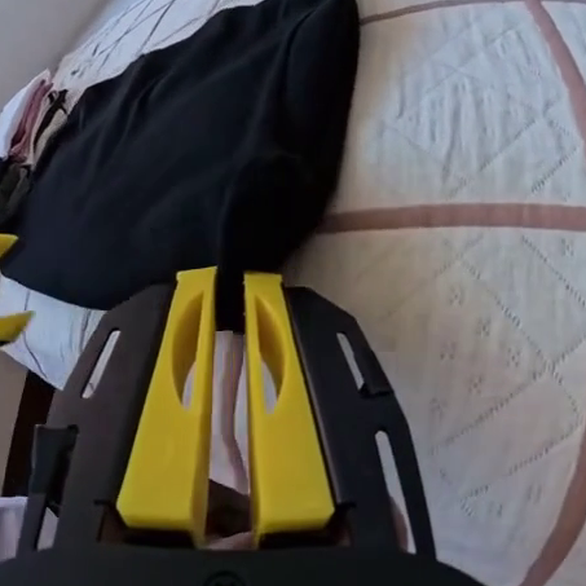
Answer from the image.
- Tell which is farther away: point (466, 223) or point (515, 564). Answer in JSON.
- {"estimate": "point (466, 223)"}
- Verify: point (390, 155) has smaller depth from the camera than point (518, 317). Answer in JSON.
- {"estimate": false}
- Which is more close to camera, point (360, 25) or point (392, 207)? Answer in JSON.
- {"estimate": "point (392, 207)"}
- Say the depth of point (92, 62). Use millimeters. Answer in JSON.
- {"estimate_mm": 712}
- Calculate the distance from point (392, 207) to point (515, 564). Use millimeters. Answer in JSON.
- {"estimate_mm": 177}
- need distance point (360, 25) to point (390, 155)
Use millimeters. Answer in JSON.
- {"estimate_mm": 153}
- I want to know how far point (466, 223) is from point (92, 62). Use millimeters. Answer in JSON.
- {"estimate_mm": 958}
